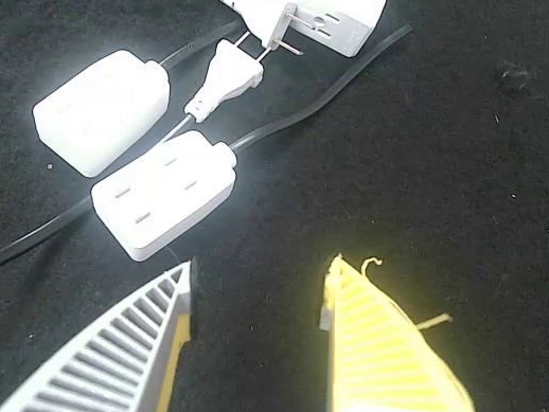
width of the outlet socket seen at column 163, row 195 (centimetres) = 3.2
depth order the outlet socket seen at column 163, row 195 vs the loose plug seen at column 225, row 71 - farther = loose plug
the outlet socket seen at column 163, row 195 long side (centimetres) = 5.7
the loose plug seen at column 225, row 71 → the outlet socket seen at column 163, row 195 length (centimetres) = 6.9
